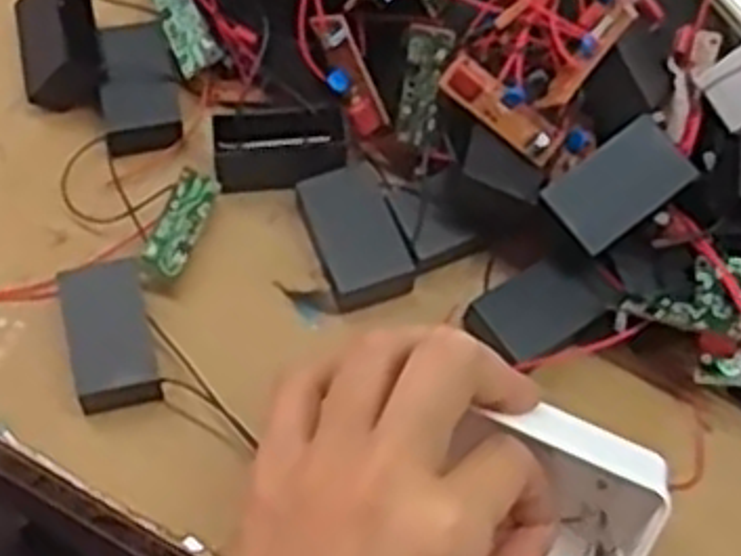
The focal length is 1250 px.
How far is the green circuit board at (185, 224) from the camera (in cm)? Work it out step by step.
Edge pixels: (206, 174), (155, 275)
Physical size ≈ 4.1 cm
Size in the image = √((206 − 155)² + (275 − 174)²) = 113 px
Depth = focal length × physical size / size in the image = 1250 × 4.1 / 113 = 45.4 cm
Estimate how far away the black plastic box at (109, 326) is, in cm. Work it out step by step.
Edge pixels: (97, 262), (124, 407)
Physical size ≈ 5.1 cm
Size in the image = √((124 − 97)² + (407 − 262)²) = 147 px
Depth = focal length × physical size / size in the image = 1250 × 5.1 / 147 = 43.4 cm
